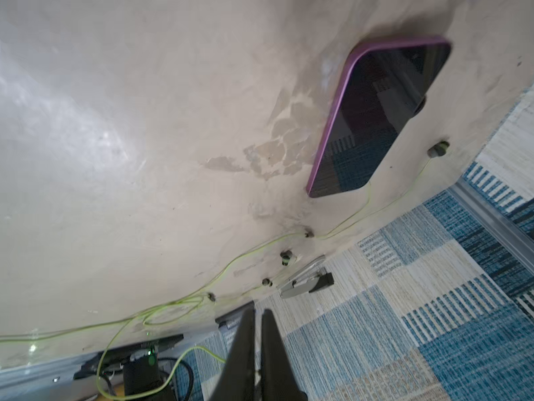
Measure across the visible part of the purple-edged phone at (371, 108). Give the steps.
True size ~ 14.7 cm
Opposite edges: (328, 195), (408, 37)
Size in pixels = sqrt((408 - 328)**2 + (195 - 37)**2) = 177 px
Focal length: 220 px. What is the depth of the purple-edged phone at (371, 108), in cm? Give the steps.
Depth = focal length * true size / size in pixels = 220 * 14.7 / 177 = 18.3 cm
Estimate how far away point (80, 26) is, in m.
0.078
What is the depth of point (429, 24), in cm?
13.9
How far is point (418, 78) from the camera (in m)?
0.163
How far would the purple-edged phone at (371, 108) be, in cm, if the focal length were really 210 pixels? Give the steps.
Depth = focal length * true size / size in pixels = 210 * 14.7 / 177 = 17.4 cm
